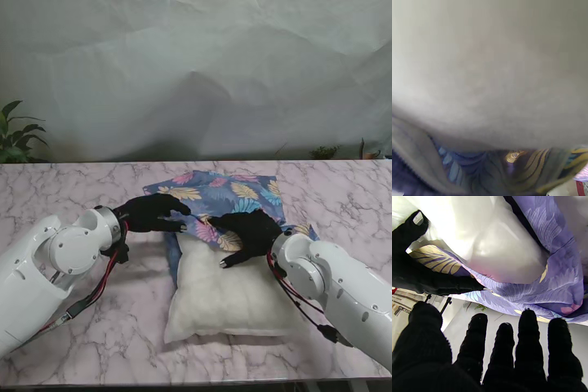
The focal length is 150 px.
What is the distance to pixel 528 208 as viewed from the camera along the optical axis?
6.39 inches

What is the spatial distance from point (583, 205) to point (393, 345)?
5.388ft

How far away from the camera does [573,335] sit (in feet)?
1.547

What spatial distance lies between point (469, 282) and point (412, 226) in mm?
108

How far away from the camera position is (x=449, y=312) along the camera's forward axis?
110.1cm

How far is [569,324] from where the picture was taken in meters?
0.498

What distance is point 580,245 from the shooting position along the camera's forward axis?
215mm

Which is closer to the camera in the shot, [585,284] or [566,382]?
[566,382]

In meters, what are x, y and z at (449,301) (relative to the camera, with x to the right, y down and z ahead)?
(-0.300, 0.061, 1.121)

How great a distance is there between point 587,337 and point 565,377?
44.4 centimetres

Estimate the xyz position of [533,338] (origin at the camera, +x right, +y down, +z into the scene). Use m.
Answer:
(0.036, 0.037, 0.118)

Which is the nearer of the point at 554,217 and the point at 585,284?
the point at 554,217

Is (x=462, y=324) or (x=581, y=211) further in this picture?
(x=462, y=324)

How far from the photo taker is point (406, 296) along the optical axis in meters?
1.849

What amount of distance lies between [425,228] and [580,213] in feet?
0.644

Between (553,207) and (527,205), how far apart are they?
0.027m

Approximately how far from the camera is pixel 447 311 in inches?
44.30

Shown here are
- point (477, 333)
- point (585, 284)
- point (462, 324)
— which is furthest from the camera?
point (462, 324)

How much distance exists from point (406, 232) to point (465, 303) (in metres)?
0.823

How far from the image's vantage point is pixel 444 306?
1.094 meters

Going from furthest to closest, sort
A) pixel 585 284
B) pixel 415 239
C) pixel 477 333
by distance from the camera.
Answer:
pixel 585 284 → pixel 415 239 → pixel 477 333

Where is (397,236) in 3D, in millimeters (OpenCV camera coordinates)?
(-125, -77, 208)

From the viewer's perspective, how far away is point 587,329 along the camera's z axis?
46.0 cm
